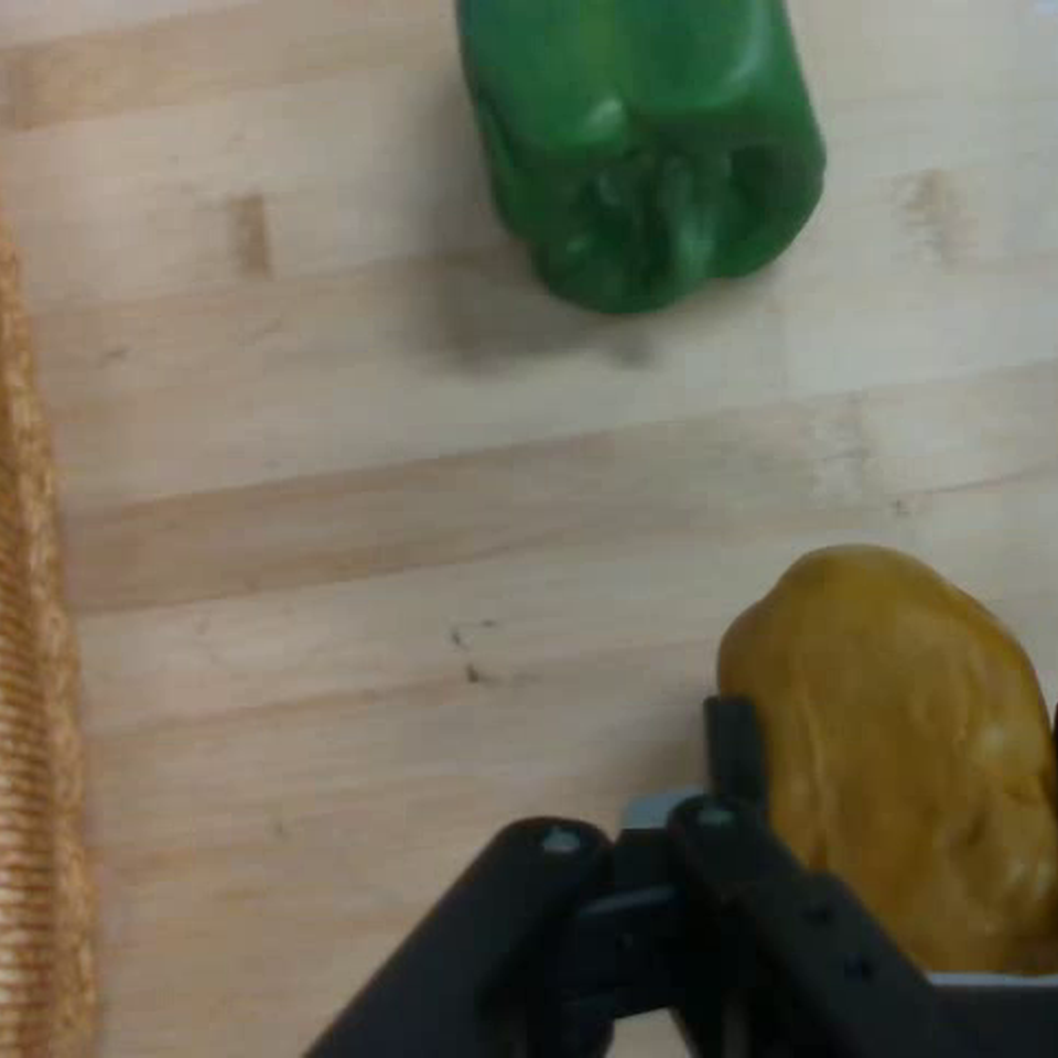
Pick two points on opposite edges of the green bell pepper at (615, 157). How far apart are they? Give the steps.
Actual size ≈ 6.5 cm
Opposite edges: (486, 157), (825, 157)
Size in the image = 825 - 486 = 339 px
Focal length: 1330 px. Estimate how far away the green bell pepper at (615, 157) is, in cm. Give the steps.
Depth = focal length × actual size / size in the image = 1330 × 6.5 / 339 = 25.5 cm
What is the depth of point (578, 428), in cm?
28.7
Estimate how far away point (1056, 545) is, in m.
0.273
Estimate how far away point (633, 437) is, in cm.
28.6
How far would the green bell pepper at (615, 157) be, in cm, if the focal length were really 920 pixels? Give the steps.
Depth = focal length × actual size / size in the image = 920 × 6.5 / 339 = 17.6 cm
